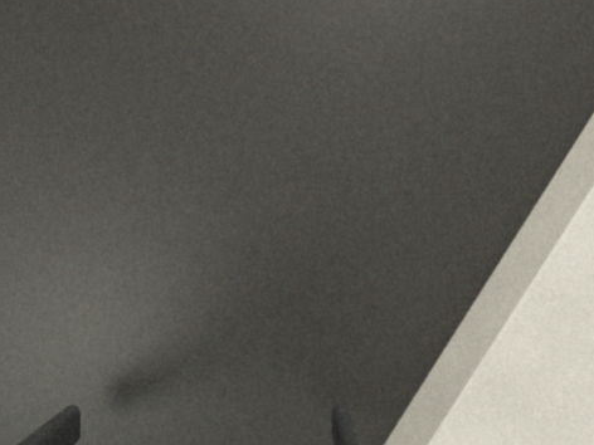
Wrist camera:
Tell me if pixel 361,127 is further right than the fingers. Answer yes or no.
yes

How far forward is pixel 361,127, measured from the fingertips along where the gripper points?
0.6 cm

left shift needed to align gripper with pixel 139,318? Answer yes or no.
yes

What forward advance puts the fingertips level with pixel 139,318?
1.1 cm

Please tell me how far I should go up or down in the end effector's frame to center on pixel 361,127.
9.2 cm up

